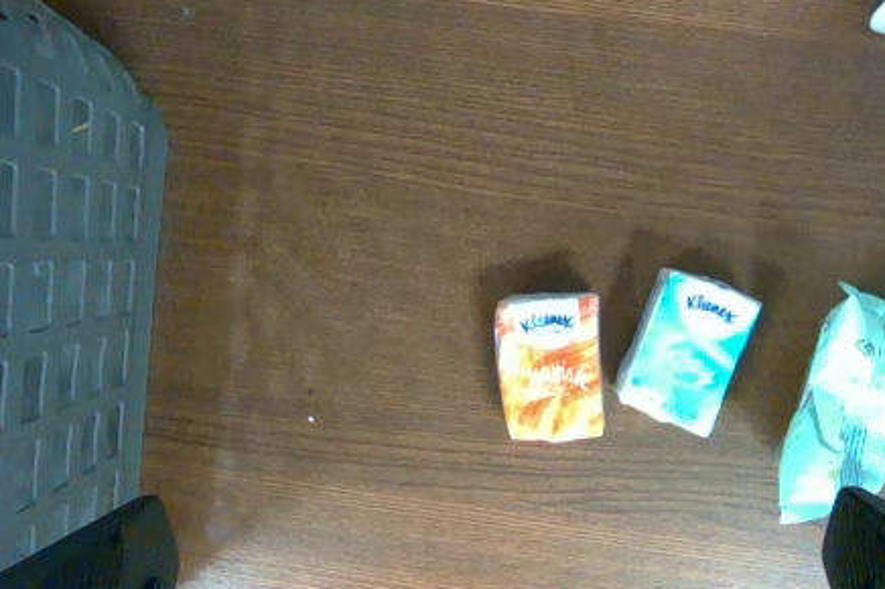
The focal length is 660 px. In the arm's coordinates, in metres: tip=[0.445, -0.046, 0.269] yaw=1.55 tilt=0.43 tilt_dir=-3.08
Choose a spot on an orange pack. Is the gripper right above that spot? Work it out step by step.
Orange pack: at (547, 323)
Spot straight below the gripper: (522, 349)
Gap right in the image ≈ 0.013 m
Gap up in the image ≈ 0.014 m
Image right, in the arm's axes = (cos(yaw), sin(yaw)) = (cos(1.55), sin(1.55)) = (0.021, 1.000)
Image up, in the arm's axes = (-sin(yaw), cos(yaw)) = (-1.000, 0.021)
Move = gap right · image right + gap up · image up = 0.013 · (0.021, 1.000) + 0.014 · (-1.000, 0.021) = (-0.014, 0.013) m
Target = tip + move = (0.445, -0.046) + (-0.014, 0.013) = (0.431, -0.033) m
Length of the move = √((-0.014)² + 0.013²) = 0.019 m
Lined up (within 0.02 m)? 0.019 < 0.02, so yes
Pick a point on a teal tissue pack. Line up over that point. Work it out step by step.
Teal tissue pack: at (699, 315)
Spot straight below the gripper: (522, 349)
Gap right in the image ≈ 0.091 m
Gap up in the image ≈ 0.020 m
Image right, in the arm's axes = (cos(yaw), sin(yaw)) = (cos(1.55), sin(1.55)) = (0.021, 1.000)
Image up, in the arm's axes = (-sin(yaw), cos(yaw)) = (-1.000, 0.021)
Move = gap right · image right + gap up · image up = 0.091 · (0.021, 1.000) + 0.020 · (-1.000, 0.021) = (-0.018, 0.091) m
Target = tip + move = (0.445, -0.046) + (-0.018, 0.091) = (0.427, 0.045) m
Length of the move = √((-0.018)² + 0.091²) = 0.093 m
Already lined up (within 0.02 m)? 0.093 ≥ 0.02, so no
